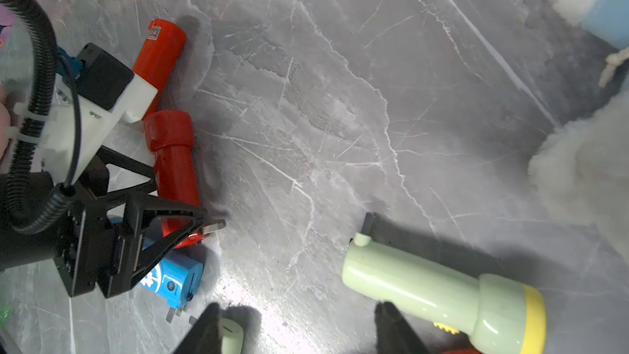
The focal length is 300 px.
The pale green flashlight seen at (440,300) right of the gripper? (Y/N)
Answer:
Y
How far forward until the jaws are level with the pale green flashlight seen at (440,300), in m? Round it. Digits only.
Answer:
0.07
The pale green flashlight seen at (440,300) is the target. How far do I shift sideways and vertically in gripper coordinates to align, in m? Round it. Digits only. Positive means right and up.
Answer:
0.10, -0.09
